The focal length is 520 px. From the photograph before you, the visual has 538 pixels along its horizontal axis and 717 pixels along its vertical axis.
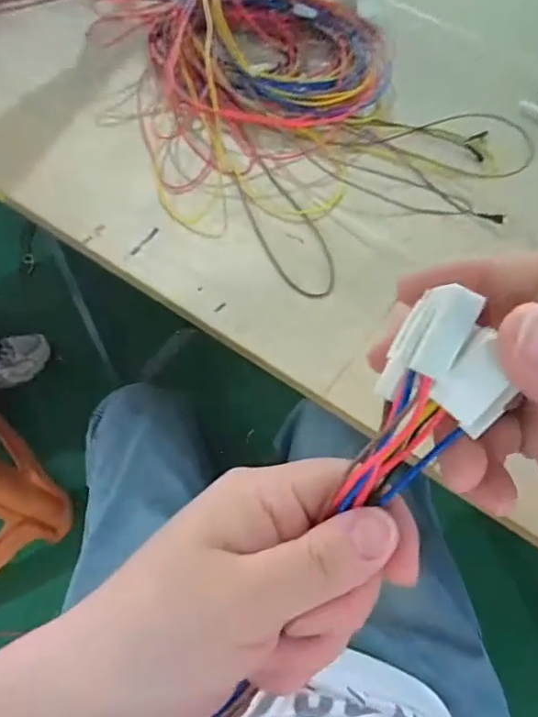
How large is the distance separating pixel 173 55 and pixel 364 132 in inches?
8.28

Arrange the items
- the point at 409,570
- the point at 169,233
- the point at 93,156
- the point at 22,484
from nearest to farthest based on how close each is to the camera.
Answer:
the point at 409,570 → the point at 169,233 → the point at 93,156 → the point at 22,484

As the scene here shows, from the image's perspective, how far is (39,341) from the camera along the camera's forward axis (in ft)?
3.797

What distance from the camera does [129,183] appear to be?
51.3cm

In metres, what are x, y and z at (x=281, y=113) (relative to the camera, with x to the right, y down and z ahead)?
(0.012, -0.246, 0.544)

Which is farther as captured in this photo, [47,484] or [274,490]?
[47,484]

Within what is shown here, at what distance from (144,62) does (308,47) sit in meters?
0.185

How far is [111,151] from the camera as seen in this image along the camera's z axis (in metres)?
0.534

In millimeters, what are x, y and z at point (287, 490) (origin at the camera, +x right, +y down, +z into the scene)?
(6, 43, 164)

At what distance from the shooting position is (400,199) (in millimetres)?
503

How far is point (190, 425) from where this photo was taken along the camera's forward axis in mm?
561

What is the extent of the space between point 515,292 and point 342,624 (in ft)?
0.380

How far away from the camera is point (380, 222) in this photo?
0.497 metres

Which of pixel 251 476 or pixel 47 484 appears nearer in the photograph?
pixel 251 476

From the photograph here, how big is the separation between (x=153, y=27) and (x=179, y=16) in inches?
1.94

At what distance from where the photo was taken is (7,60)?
0.585 metres

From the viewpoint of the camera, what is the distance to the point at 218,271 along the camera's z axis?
46.4 centimetres

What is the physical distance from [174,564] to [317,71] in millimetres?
593

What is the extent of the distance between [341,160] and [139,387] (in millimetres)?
311

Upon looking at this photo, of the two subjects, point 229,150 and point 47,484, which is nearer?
point 229,150

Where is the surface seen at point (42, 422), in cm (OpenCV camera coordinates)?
(-50.6, 14.4, 115.9)

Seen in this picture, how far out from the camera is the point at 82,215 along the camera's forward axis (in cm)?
49.1

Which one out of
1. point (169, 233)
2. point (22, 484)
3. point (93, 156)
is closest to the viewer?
point (169, 233)
